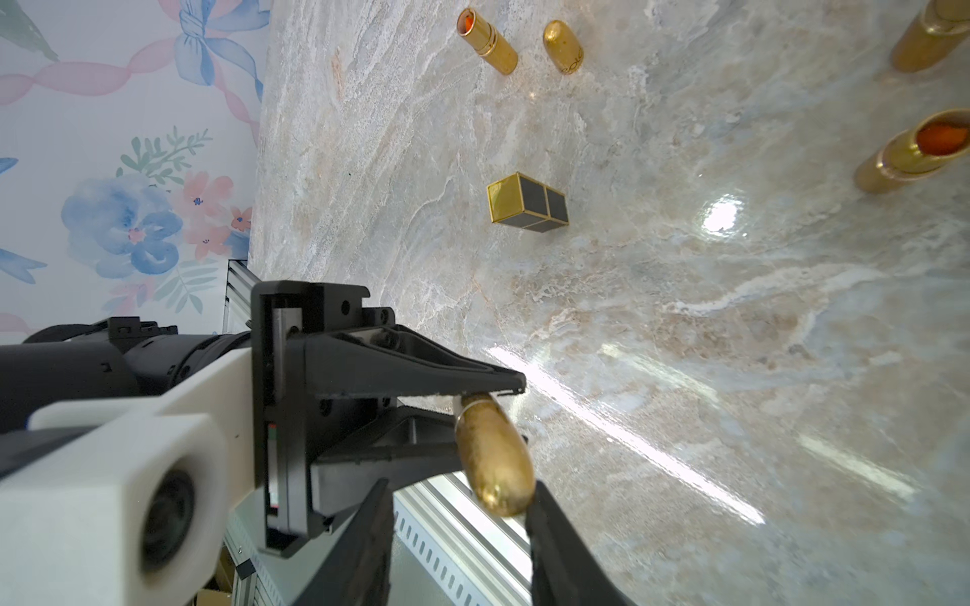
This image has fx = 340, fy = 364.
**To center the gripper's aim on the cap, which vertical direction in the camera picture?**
Up

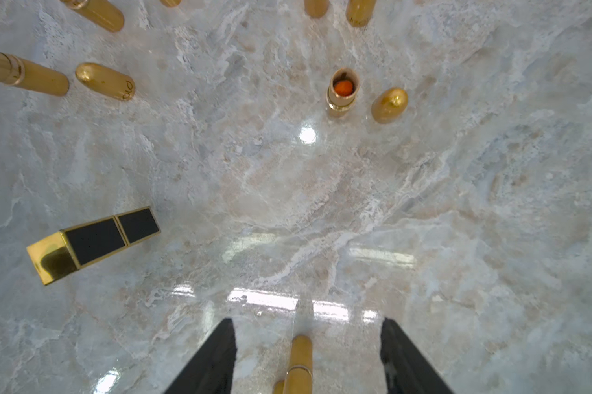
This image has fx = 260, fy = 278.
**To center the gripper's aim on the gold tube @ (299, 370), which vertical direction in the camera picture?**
Down

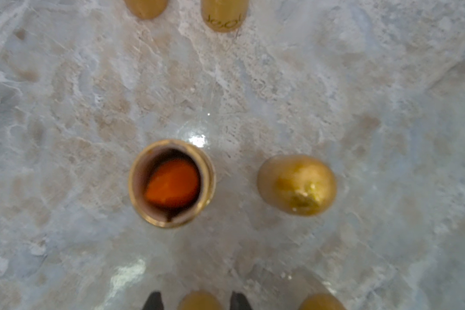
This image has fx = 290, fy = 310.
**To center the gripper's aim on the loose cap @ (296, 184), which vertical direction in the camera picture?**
Up

